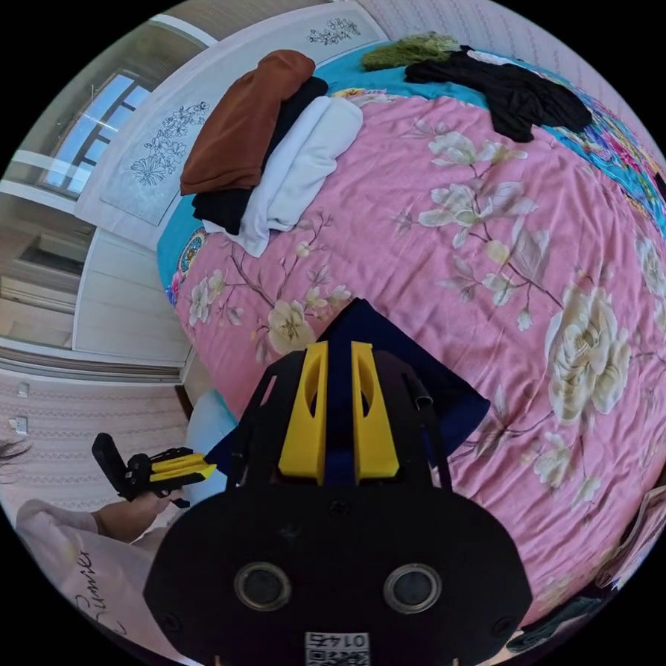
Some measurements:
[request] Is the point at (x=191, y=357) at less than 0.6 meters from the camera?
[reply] No
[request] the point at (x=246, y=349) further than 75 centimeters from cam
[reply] No
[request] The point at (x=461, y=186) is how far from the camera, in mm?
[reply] About 214 millimeters
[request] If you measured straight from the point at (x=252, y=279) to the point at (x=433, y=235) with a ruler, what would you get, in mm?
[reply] About 288 millimeters
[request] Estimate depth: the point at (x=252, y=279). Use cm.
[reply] About 33.8 centimeters
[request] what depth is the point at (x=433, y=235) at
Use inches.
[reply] About 9.0 inches
